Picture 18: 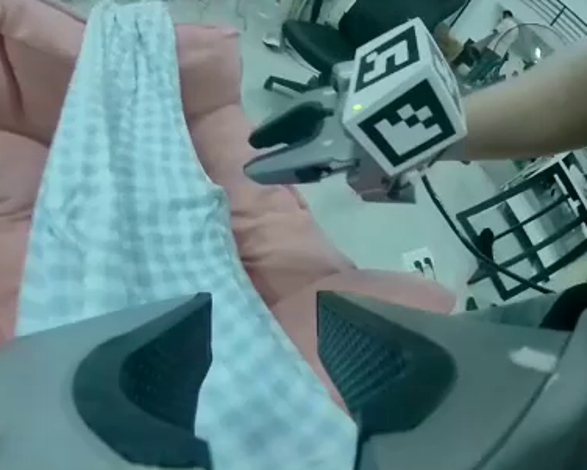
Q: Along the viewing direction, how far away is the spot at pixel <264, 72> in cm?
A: 132.1
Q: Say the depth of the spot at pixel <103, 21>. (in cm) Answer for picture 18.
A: 17.6
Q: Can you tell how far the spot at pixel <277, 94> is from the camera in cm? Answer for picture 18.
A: 127.0
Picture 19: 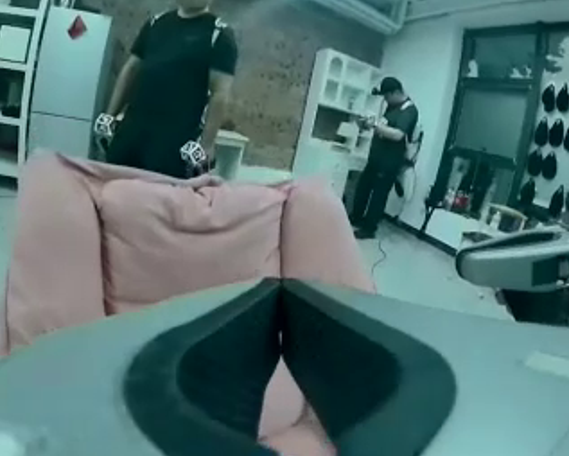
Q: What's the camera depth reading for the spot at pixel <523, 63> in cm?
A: 194.8
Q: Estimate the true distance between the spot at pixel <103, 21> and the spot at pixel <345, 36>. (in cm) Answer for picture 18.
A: 126.3
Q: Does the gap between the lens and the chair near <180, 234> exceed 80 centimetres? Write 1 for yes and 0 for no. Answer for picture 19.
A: 0
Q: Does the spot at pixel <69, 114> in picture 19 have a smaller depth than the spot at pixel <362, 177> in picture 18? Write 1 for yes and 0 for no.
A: 0
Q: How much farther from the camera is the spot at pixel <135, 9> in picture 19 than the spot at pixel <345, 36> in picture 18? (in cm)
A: 85.9
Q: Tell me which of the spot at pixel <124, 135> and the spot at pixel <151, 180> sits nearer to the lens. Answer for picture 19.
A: spot at pixel <151, 180>
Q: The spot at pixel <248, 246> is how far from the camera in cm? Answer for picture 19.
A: 56.3
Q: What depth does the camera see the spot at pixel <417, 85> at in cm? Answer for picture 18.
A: 10.9
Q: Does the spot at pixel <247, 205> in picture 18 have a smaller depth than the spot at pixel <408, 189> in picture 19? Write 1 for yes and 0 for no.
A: 1
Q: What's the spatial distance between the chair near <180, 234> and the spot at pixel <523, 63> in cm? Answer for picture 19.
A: 347.4
